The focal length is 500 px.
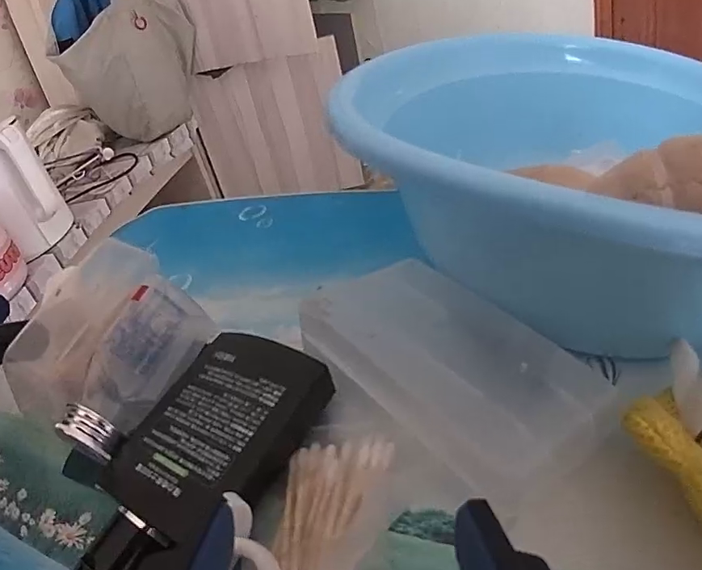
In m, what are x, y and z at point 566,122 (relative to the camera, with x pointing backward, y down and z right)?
(-0.296, -0.113, 0.140)

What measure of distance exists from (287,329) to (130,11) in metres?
0.88

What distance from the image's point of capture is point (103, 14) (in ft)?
2.50

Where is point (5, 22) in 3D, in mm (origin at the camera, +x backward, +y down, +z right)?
(-887, -711, -834)

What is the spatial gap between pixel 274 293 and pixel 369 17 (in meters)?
1.46

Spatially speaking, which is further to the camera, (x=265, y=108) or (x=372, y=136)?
(x=265, y=108)

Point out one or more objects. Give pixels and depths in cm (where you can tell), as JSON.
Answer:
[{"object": "black bottle", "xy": [222, 433], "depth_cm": 16.9}, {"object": "clear lidded box", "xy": [448, 360]}, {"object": "blue basin", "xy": [594, 215], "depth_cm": 11.3}]

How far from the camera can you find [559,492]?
0.15m

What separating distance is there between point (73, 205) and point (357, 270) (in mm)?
735

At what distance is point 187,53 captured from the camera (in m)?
0.92

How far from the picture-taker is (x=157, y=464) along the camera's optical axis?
16.1cm

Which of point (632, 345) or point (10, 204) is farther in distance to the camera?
point (10, 204)

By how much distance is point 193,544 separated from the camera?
8.7 cm

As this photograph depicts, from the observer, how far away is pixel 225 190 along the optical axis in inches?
46.87

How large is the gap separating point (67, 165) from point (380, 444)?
1.00 meters

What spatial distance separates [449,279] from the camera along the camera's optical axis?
7.94 inches

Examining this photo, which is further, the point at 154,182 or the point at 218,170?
the point at 218,170

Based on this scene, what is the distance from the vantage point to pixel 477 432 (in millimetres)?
141
